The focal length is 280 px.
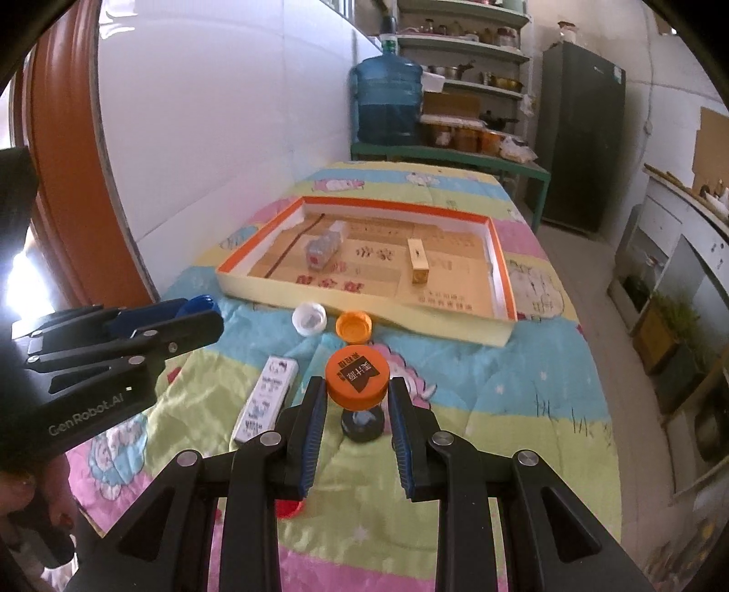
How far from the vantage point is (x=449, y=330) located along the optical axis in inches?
9.22

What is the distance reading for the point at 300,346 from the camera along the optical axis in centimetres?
23.9

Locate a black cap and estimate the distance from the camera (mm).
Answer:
(361, 426), 173 mm

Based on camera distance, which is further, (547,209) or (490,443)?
(547,209)

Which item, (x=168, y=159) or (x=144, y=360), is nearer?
(x=144, y=360)

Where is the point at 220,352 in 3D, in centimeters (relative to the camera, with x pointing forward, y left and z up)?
(23.0, 12.5, -3.6)

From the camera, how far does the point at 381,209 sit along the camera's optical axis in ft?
1.35

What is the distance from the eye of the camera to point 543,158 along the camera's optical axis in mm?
1492

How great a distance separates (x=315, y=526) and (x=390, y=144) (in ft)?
3.77

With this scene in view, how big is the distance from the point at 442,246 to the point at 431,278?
7.9 centimetres

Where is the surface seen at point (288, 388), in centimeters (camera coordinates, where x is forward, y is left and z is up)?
(20.2, 5.3, -5.8)

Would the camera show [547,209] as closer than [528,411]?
No

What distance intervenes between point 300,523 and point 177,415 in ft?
0.42

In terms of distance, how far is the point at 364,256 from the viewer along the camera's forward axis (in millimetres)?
334

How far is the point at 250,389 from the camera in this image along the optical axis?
206 millimetres

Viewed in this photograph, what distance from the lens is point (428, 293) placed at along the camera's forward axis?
286mm

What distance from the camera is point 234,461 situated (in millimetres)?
64

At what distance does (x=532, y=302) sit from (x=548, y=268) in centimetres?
10.1
